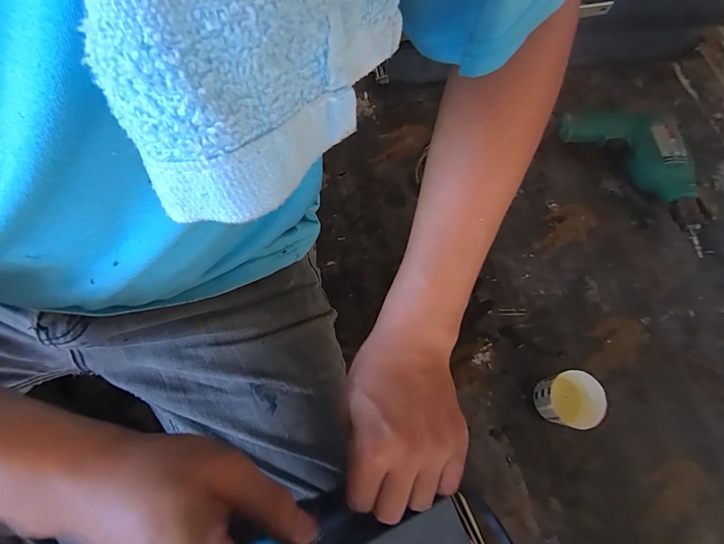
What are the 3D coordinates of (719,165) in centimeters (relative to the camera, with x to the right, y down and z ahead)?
(55.6, -16.5, 58.4)

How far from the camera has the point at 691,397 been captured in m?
0.453

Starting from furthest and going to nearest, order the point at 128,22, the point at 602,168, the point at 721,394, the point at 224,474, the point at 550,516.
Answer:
the point at 602,168 → the point at 721,394 → the point at 550,516 → the point at 224,474 → the point at 128,22

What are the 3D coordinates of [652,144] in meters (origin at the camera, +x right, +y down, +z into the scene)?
(0.402, -0.177, 0.520)

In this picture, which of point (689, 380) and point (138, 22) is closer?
point (138, 22)

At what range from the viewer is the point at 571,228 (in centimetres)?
52.4

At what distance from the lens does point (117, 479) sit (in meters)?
0.186

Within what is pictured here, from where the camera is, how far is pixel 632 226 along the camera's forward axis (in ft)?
1.755

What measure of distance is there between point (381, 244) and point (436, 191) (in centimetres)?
25.8

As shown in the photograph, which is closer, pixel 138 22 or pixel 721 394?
pixel 138 22

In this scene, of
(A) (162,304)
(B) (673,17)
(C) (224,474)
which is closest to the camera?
(C) (224,474)

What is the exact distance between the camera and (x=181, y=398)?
302 mm

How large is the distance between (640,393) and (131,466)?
520 millimetres

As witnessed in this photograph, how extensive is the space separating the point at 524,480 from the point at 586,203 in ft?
1.247

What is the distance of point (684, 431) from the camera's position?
0.437 m

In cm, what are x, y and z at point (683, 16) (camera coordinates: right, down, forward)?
(55.8, -44.2, 65.1)

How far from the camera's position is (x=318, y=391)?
0.313 meters

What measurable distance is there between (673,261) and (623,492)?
0.311 meters

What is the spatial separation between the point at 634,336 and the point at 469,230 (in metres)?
0.373

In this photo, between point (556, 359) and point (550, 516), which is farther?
point (556, 359)

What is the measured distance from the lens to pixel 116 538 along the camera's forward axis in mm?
182

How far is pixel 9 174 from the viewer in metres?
0.149

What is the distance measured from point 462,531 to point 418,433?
0.083 metres
